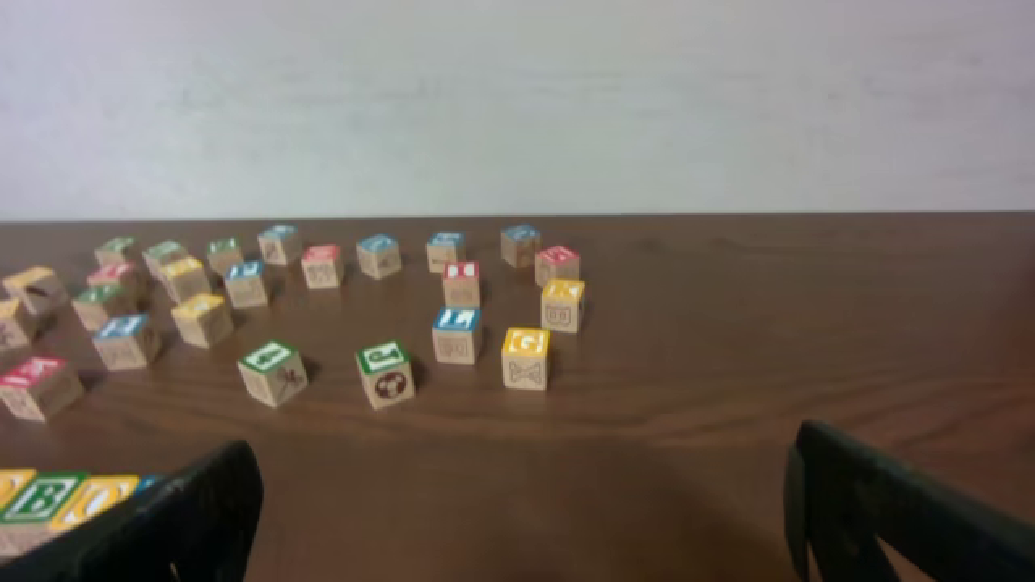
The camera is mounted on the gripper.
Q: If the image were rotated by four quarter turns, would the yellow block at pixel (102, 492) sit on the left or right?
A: left
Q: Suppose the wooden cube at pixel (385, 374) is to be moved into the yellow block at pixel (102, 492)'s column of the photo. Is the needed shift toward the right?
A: no
